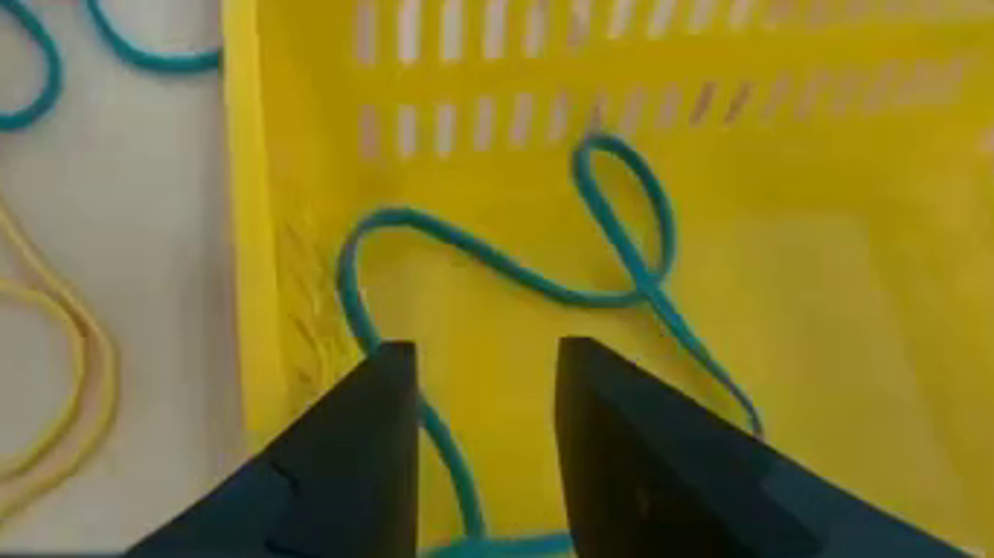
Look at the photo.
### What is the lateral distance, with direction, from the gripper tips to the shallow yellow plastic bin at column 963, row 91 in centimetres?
9 centimeters right

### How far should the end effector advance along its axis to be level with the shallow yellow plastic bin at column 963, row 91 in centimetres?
8 centimeters

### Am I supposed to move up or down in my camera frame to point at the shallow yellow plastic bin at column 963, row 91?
Up

